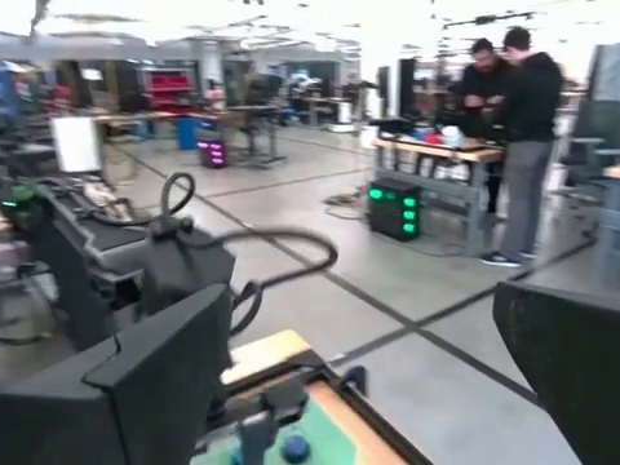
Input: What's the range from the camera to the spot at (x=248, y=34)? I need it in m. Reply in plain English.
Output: The estimated depth of the spot at (x=248, y=34) from the camera is 5.40 meters.
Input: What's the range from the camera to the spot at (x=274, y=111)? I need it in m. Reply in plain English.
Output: The estimated depth of the spot at (x=274, y=111) from the camera is 6.04 meters.
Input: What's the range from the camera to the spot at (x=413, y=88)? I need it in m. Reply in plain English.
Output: The estimated depth of the spot at (x=413, y=88) from the camera is 4.37 meters.
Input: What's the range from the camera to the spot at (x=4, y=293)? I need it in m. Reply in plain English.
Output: The estimated depth of the spot at (x=4, y=293) from the camera is 2.76 meters.
